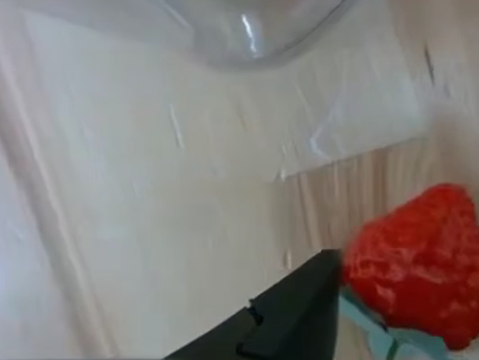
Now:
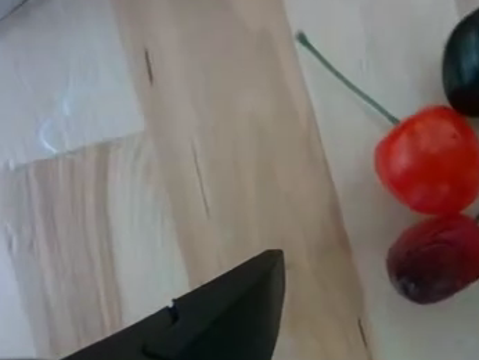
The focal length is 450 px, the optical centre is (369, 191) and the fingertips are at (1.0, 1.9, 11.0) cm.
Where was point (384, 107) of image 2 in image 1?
out of view
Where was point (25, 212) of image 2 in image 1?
[299, 225]
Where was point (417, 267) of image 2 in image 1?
out of view
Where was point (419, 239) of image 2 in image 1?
out of view
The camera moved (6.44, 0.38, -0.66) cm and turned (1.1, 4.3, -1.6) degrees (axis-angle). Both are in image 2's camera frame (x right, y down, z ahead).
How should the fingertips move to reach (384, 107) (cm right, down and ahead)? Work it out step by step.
In image 1: out of view, so can't triangulate
Depth by eye ≈ 11.7 cm
Right of the camera = (x − centre x) × depth ÷ focal length = (384 − 369) × 11.7 ÷ 450 = 0.4 cm
Down from the camera = (y − centre y) × depth ÷ focal length = (107 − 191) × 11.7 ÷ 450 = -2.2 cm
Offset = (right, down, depth) − fingertips = (0.4, -2.2, 11.7) − (1.0, 1.9, 11.0) = (-0.6, -4.1, 0.7) cm
Between the fingers? no
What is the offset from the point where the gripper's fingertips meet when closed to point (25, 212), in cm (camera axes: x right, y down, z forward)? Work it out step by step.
In image 1: (299, 225)
Lens distortion: small
With the camera's turn undone = (299, 225) rotated by (-1.1, -4.3, 1.6) degrees = (263, 232)
Disparity in x = 263 − 25 = 238 px
Pixels from centre = 263 − 369 = -106 px
Depth = (focal length × move right − pixels from centre × move ahead) ÷ disparity = (450 × 6.44 − (-106) × (-0.66)) ÷ 238 = (2898 − 69.96) ÷ 238 = 2828.04 ÷ 238 = 11.9 cm
Right of the camera = (x − centre x) × depth ÷ focal length = (25 − 369) × 11.9 ÷ 450 = -9.1 cm
Down from the camera = (y − centre y) × depth ÷ focal length = (212 − 191) × 11.9 ÷ 450 = 0.6 cm
Offset = (right, down, depth) − fingertips = (-9.1, 0.6, 11.9) − (1.0, 1.9, 11.0) = (-10.1, -1.3, 0.9) cm
Between the fingers? no
